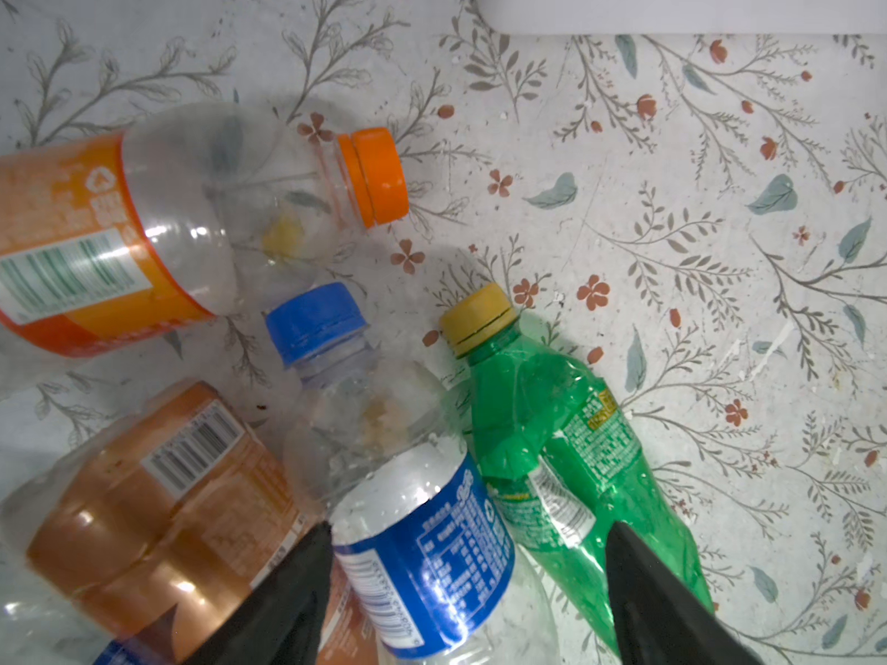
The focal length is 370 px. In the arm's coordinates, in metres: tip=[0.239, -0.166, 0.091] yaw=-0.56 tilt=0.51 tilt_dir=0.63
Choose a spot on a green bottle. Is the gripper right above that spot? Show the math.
Green bottle: at (545, 438)
Spot straight below the gripper: (448, 505)
Offset right in the image ≈ 0.043 m
Offset up in the image ≈ 0.012 m
Image right, in the arm's axes = (cos(yaw), sin(yaw)) = (cos(-0.56), sin(-0.56)) = (0.847, -0.531)
Image up, in the arm's axes = (-sin(yaw), cos(yaw)) = (0.531, 0.847)
Move = offset right × image right + offset up × image up = 0.043 × (0.847, -0.531) + 0.012 × (0.531, 0.847) = (0.043, -0.013) m
New position = tip + move = (0.239, -0.166) + (0.043, -0.013) = (0.282, -0.179) m
Length of the move = √(0.043² + (-0.013)²) = 0.045 m
Lined up (within 0.02 m)? 0.045 ≥ 0.02, so no
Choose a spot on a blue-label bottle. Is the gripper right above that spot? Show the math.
Blue-label bottle: at (424, 553)
Spot straight below the gripper: (448, 505)
Offset right in the image ≈ -0.008 m
Offset up in the image ≈ -0.011 m
Image right, in the arm's axes = (cos(yaw), sin(yaw)) = (cos(-0.56), sin(-0.56)) = (0.847, -0.531)
Image up, in the arm's axes = (-sin(yaw), cos(yaw)) = (0.531, 0.847)
Move = offset right × image right + offset up × image up = -0.008 × (0.847, -0.531) + (-0.011) × (0.531, 0.847) = (-0.013, -0.005) m
New position = tip + move = (0.239, -0.166) + (-0.013, -0.005) = (0.226, -0.171) m
Length of the move = √((-0.013)² + (-0.005)²) = 0.014 m
Lined up (within 0.02 m)? 0.014 < 0.02, so yes
